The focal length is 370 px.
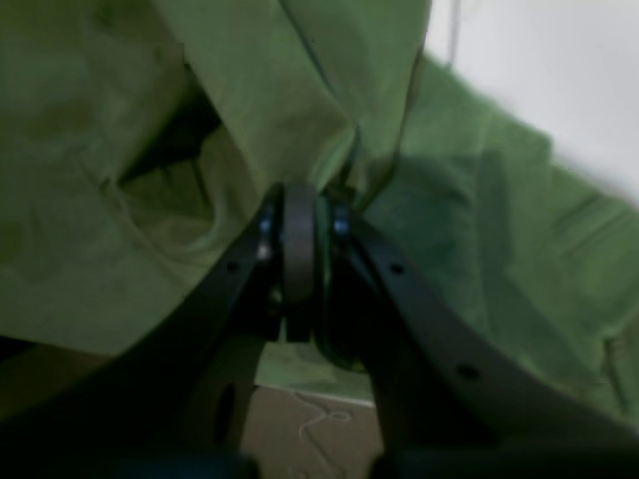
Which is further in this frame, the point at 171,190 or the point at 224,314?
the point at 171,190

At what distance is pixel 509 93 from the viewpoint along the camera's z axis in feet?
0.445

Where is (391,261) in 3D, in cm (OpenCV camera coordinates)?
(1.7, 0.5, 8.5)

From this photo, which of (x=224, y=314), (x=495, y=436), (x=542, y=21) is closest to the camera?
(x=495, y=436)

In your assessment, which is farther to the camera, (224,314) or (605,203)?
(605,203)

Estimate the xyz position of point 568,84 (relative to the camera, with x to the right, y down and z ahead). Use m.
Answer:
(0.089, -0.055, 0.132)

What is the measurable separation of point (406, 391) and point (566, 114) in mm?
124

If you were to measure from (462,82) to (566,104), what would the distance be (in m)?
0.040

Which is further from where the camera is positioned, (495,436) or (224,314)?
(224,314)

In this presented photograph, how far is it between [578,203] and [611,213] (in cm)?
1.4

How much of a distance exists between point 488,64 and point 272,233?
0.104 m

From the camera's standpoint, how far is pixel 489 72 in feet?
0.442

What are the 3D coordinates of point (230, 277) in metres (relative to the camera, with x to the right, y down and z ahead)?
(-0.019, 0.008, 0.079)

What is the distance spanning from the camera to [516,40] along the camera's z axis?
0.130 meters

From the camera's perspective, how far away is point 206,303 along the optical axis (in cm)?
7.2

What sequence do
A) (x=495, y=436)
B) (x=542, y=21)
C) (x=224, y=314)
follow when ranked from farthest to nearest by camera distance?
(x=542, y=21)
(x=224, y=314)
(x=495, y=436)

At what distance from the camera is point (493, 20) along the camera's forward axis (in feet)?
0.423

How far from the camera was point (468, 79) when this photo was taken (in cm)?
13.1

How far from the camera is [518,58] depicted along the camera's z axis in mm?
132

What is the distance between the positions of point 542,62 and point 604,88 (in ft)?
0.076

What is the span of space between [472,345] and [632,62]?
129 mm

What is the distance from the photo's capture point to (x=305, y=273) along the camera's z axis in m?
0.091

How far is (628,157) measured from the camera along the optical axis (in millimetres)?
136
